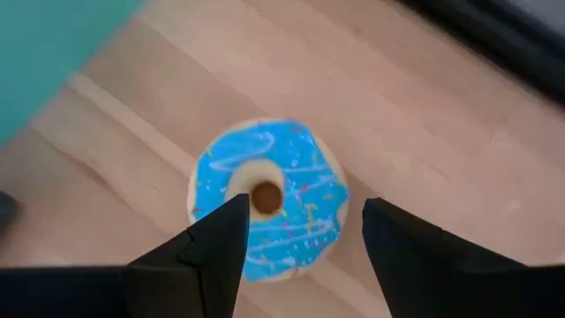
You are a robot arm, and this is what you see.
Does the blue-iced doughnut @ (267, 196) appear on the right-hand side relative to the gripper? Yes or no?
No
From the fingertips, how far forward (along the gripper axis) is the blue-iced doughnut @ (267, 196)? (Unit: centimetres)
3.5 cm
